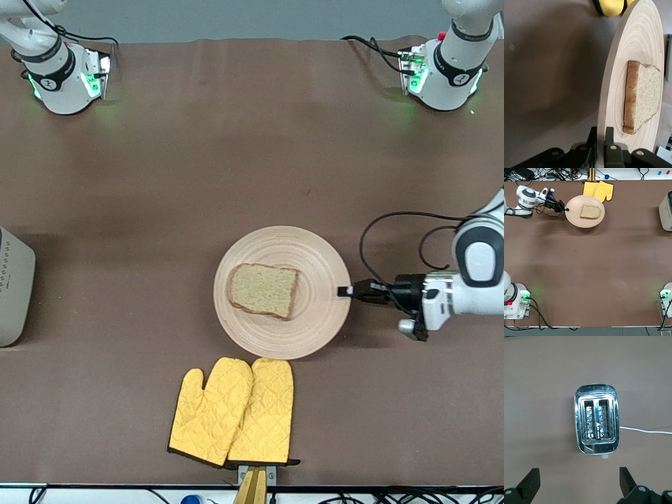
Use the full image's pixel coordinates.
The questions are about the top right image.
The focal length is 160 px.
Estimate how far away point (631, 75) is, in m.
0.229
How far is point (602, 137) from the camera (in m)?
0.136
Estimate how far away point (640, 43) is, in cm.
25.2
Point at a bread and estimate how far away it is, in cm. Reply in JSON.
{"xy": [642, 94], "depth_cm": 24.9}
